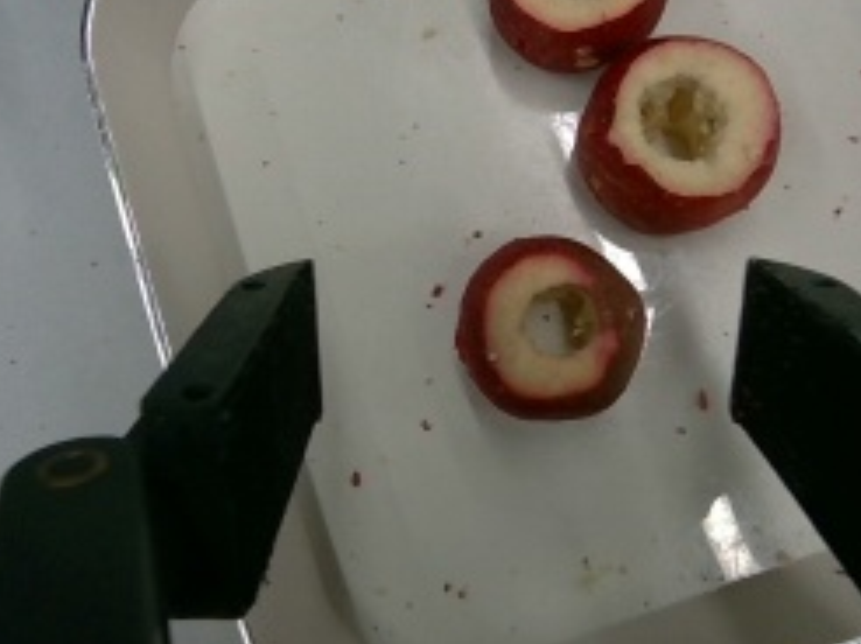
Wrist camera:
Depth estimate for the white tray at pixel 362,134, please. Reply in plain English. -> The camera sees the white tray at pixel 362,134 at a depth of 13.8 centimeters.
will need to grip the cored fruit at pixel 551,323, how wide is it
Reply in plain English. -> The cored fruit at pixel 551,323 measures 2.7 centimeters across.
From the cored fruit at pixel 551,323, how far is the white tray at pixel 362,134? Reply in plain English. -> Between the cored fruit at pixel 551,323 and the white tray at pixel 362,134, the distance is 4.9 centimeters.
